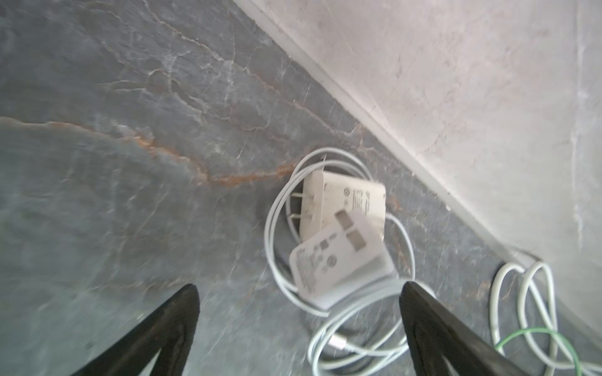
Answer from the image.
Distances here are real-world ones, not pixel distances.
straight-line distance point (120, 216) to point (73, 326) - 4.9 centimeters
depth to point (138, 95) - 12.3 centimeters
viewer distance to point (73, 326) - 9.9 centimeters
